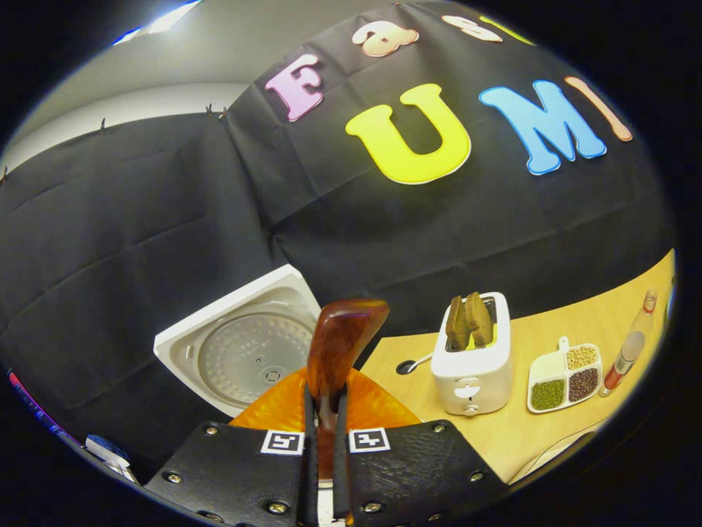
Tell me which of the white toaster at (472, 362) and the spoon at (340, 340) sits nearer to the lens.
Pretty sure it's the spoon.
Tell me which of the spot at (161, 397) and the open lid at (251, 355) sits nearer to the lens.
Pretty sure it's the open lid at (251, 355).
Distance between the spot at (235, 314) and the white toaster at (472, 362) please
Estimated: 328mm.
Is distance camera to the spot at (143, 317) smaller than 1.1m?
yes
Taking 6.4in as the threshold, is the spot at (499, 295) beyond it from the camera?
yes
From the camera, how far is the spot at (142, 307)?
Looks like 646mm.
